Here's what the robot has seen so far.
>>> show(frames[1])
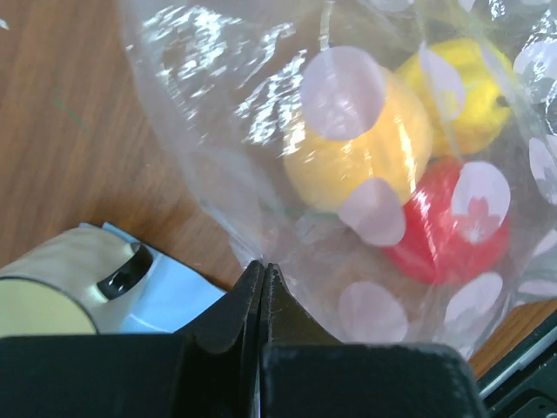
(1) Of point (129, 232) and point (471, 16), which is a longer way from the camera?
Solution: Point (129, 232).
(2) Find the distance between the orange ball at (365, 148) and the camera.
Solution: About 0.206 m.
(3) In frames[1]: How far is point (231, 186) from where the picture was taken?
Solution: About 0.256 m.
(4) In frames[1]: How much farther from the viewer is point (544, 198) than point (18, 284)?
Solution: About 0.051 m.
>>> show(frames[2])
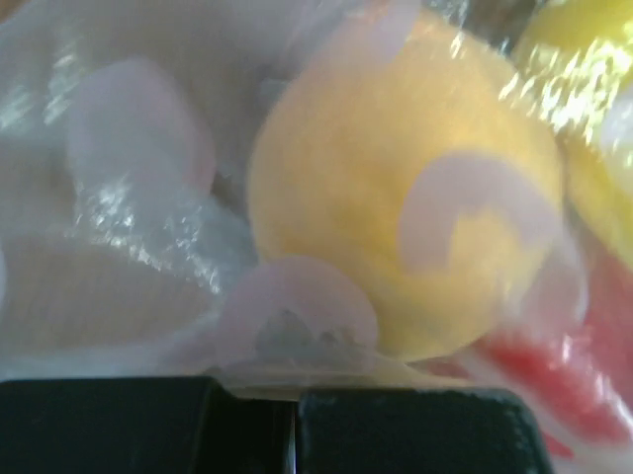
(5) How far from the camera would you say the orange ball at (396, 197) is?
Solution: About 0.103 m.
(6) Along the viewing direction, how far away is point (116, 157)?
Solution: About 0.121 m.
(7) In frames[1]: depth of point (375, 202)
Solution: About 0.215 m.
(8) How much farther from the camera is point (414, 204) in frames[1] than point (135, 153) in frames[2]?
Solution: 0.088 m.
